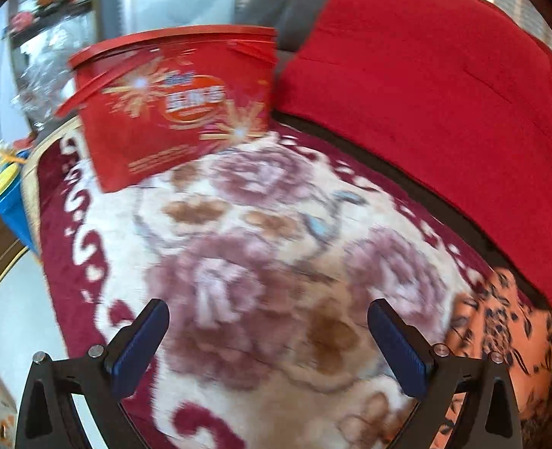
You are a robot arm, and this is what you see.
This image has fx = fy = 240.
### For the blanket at (249,257) and the spot at pixel (303,220), whose distance to the camera is larger?
the spot at pixel (303,220)

### quick q: the red cushion at (440,104) under 24 inches from the cam?
yes

### Am I right that the spot at pixel (150,336) is closer to the camera than the spot at pixel (205,292), or not?
yes

### Estimate how far from the lens the spot at pixel (234,184) is.
11.3 inches

### Are the camera and the spot at pixel (250,199) separated by more than 6 inches?
yes

### what is distance of the spot at pixel (158,297) to the camera
7.0 inches

### What's the range from the camera to the spot at pixel (311,349)?
6.5 inches

